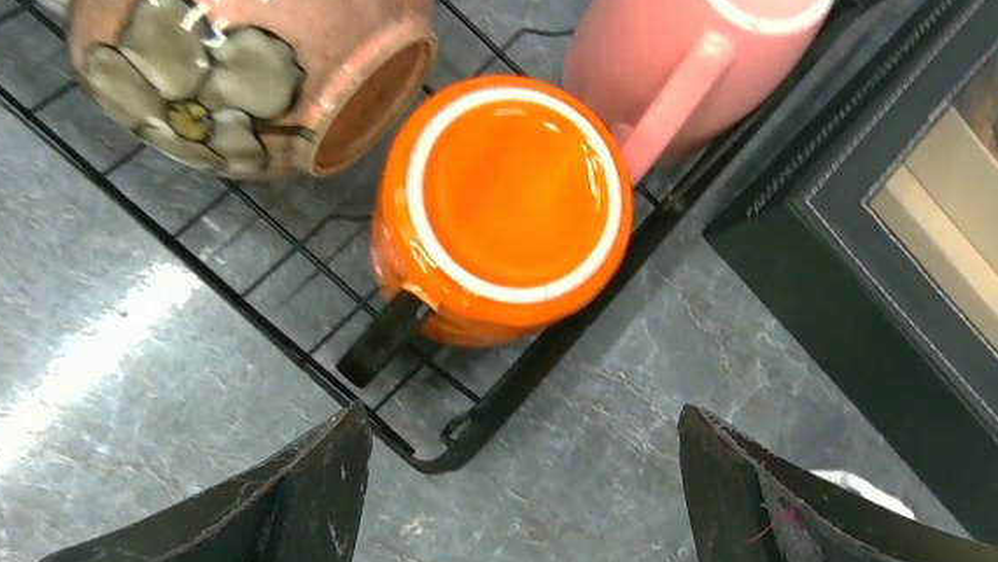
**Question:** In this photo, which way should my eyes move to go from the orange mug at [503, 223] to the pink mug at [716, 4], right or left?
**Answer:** right

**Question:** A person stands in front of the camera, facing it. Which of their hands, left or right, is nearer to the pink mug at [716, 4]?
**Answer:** left

